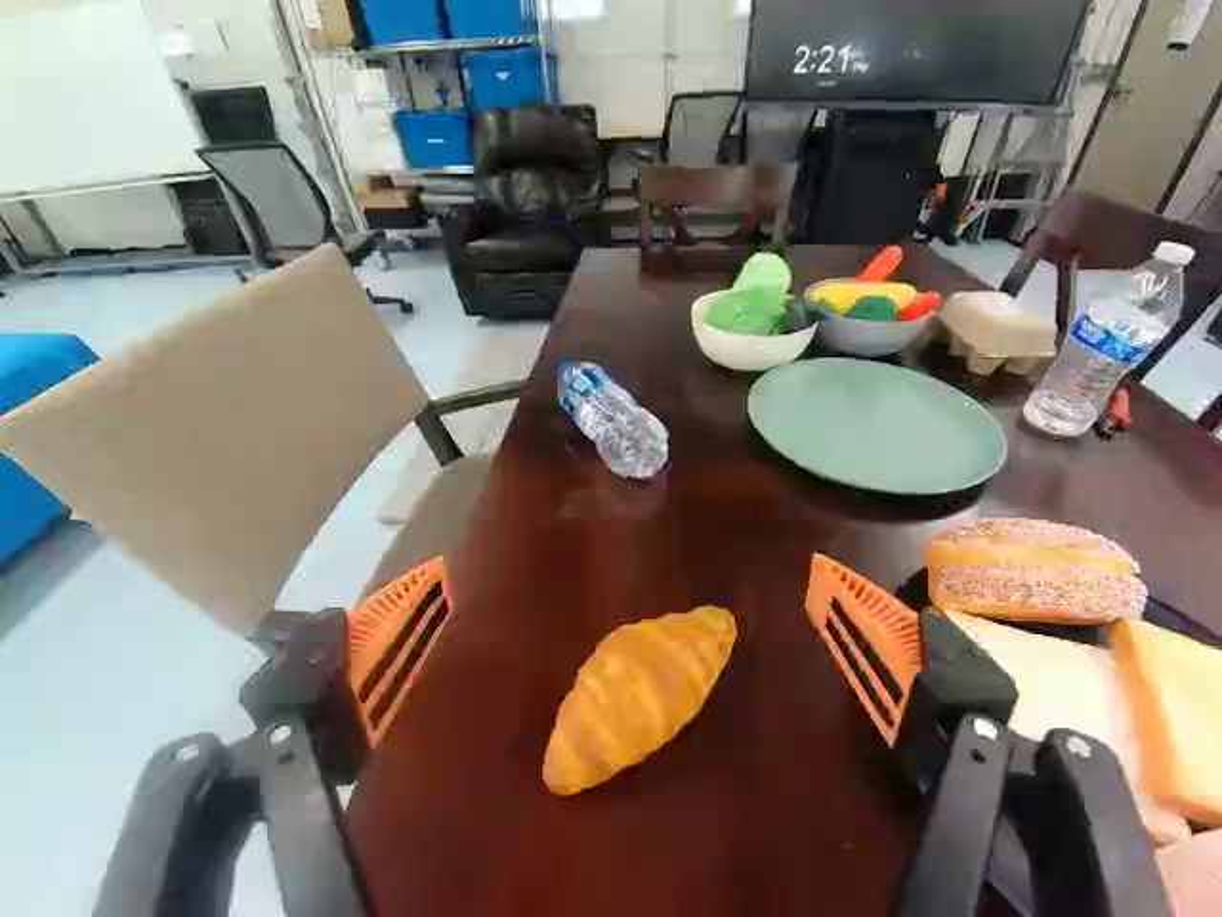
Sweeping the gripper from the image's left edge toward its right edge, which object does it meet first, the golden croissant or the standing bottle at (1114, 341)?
the golden croissant
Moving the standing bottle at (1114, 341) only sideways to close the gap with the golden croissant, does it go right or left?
left
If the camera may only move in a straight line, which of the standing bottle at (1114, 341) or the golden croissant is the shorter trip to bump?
the golden croissant
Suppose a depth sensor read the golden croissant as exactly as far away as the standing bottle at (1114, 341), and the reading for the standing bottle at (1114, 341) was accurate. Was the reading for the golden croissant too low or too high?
too high
